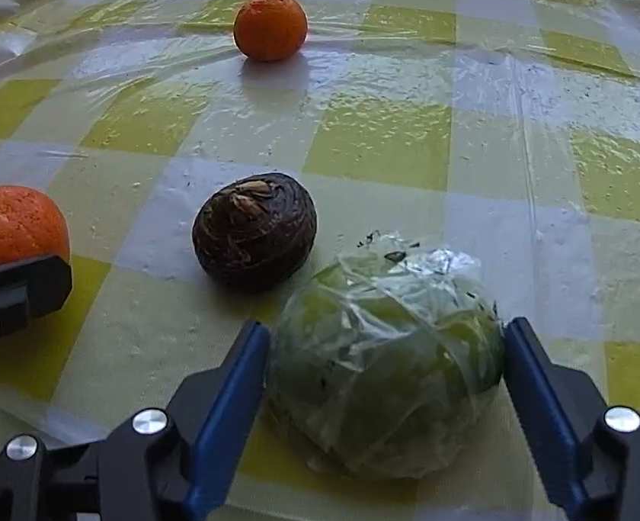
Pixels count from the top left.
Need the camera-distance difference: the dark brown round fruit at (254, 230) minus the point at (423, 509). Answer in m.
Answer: 0.030 meters.
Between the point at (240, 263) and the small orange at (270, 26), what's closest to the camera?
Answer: The point at (240, 263).
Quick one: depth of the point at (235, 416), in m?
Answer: 0.094 meters.
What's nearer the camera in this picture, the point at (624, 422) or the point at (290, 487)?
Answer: The point at (624, 422).
